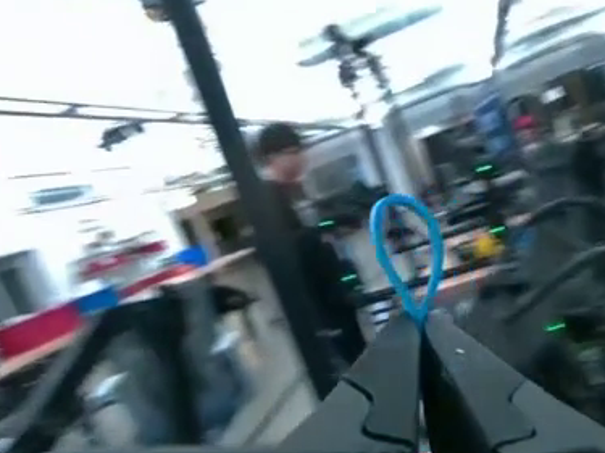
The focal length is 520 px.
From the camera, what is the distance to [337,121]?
4.82 m

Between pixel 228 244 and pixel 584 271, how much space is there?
16.332 feet

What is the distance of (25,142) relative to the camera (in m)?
4.71

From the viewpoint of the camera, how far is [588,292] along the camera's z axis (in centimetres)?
35.7

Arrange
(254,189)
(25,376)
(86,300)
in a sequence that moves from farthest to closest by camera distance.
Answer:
(86,300), (25,376), (254,189)

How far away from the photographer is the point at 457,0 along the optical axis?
4.64 meters

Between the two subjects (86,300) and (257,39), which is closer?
(86,300)

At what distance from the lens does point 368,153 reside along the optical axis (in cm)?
461.6

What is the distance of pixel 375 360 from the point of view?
0.08 metres

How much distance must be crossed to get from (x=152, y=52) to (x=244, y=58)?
1.15 metres

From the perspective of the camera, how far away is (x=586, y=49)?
15.328 ft

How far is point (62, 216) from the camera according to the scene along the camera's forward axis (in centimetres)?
481.4

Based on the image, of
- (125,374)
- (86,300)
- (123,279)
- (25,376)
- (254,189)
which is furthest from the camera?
(123,279)

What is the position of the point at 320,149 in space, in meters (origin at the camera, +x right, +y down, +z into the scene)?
(0.174, -0.675, 4.658)

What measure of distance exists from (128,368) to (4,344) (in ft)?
4.62

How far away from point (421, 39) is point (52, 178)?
3.46 meters

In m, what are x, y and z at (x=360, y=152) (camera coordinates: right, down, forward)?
(0.526, -0.651, 4.631)

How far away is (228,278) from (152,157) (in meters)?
1.46

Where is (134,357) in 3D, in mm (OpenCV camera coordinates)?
(-664, 528, 2194)

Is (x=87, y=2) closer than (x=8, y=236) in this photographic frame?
No

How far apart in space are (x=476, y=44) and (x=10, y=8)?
3.88 meters

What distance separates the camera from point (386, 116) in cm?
455.6

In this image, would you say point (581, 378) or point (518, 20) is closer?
point (581, 378)
